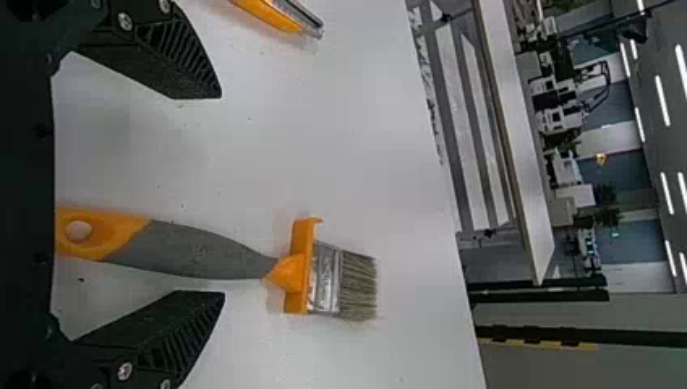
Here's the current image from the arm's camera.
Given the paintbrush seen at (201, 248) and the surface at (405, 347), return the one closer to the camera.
The paintbrush seen at (201, 248)
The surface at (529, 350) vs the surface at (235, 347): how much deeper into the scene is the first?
188.4 cm
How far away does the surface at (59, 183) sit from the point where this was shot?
14.6 cm
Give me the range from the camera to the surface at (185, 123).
19.7 cm
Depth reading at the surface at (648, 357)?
182.5 cm
